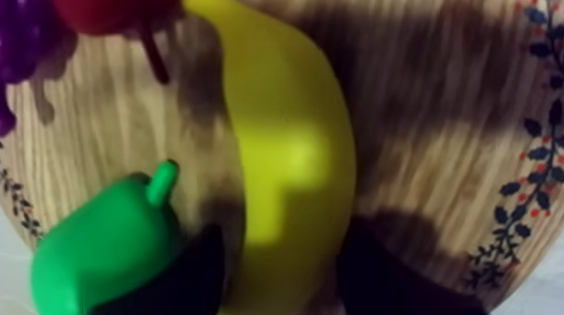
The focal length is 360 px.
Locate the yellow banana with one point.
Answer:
(288, 146)

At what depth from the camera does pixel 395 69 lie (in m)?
0.122

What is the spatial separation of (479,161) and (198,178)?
120 mm

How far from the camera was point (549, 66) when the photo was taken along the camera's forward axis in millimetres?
99

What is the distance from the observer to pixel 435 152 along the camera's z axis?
127 mm

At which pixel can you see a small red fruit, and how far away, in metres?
(113,7), 0.099 metres

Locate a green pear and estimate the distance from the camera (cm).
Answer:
[104,258], 12.7 cm

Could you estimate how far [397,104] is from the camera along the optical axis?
0.413ft

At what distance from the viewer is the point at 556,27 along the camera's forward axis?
0.305 feet

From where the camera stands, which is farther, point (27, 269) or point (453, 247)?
point (27, 269)

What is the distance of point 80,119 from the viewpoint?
163 mm

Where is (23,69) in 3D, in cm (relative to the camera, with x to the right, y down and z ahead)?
(-11.6, -4.1, 12.7)

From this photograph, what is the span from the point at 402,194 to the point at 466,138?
3.4cm

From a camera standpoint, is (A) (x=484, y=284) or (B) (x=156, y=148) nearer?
(A) (x=484, y=284)

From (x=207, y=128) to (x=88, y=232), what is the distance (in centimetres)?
6.8

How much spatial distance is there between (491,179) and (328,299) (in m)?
0.093

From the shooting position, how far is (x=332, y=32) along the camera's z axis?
12.3 centimetres

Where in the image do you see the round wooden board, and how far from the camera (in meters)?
(426, 100), 0.122 meters

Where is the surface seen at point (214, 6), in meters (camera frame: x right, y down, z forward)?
(-0.023, -0.052, 0.114)

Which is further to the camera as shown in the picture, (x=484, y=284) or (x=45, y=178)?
(x=45, y=178)

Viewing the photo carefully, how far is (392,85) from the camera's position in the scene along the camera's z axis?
124mm
